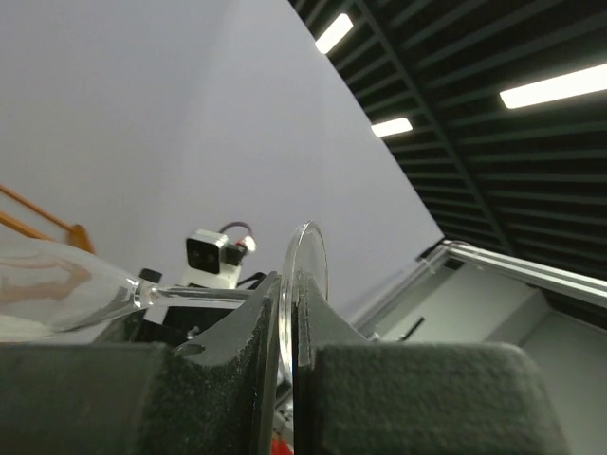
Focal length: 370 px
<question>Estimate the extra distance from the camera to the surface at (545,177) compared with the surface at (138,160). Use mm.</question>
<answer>1617</answer>
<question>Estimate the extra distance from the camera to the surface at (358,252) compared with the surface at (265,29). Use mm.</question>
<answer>131</answer>
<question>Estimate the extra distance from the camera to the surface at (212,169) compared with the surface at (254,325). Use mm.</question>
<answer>750</answer>
